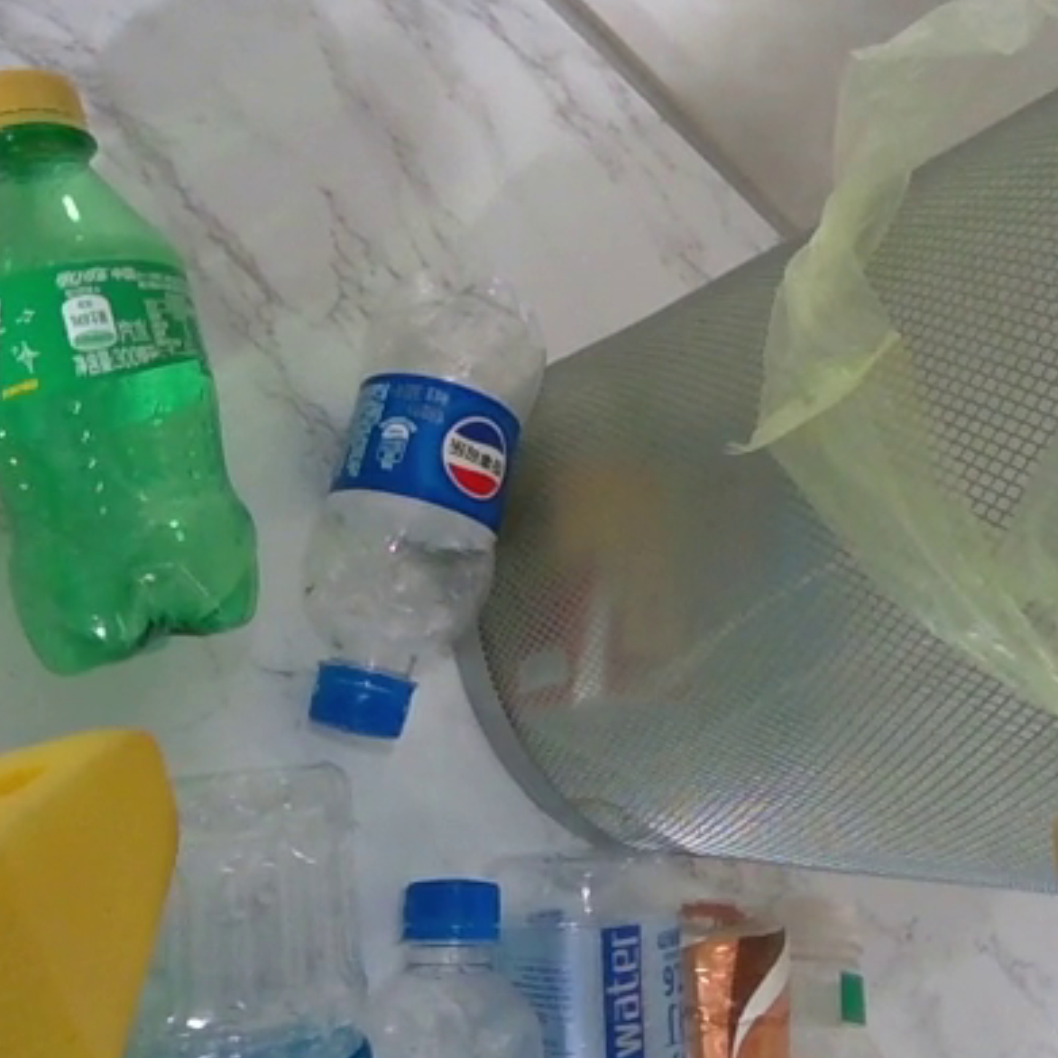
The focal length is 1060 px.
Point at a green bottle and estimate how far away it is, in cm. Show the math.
Location: (96, 412)
Edges: (8, 67), (153, 639)
Size in the image = √((153 − 8)² + (639 − 67)²) = 590 px
Actual size ≈ 15.8 cm
Distance from the camera = focal length × actual size ÷ size in the image = 1060 × 15.8 ÷ 590 = 28.4 cm
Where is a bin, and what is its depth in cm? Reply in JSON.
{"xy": [907, 602], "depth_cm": 24.7}
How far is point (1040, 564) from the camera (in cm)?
21.8
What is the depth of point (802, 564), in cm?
27.4
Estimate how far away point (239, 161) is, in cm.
37.5
